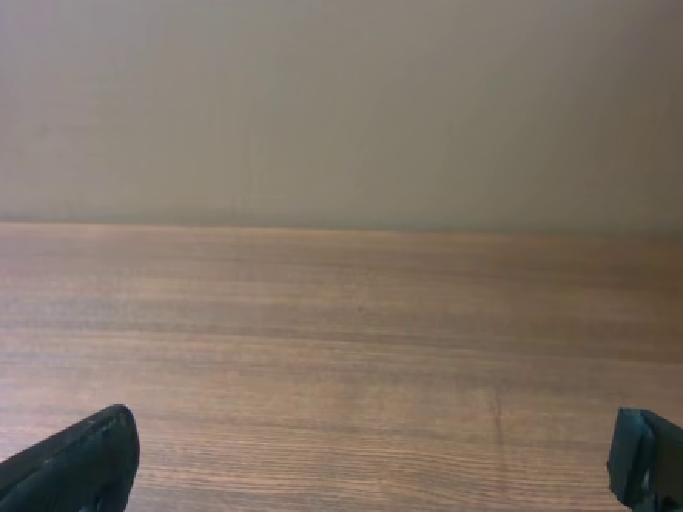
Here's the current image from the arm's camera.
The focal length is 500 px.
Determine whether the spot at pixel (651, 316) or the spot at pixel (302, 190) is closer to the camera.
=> The spot at pixel (651, 316)
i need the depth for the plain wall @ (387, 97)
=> 571 mm
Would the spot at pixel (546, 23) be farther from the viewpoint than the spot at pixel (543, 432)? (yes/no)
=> Yes
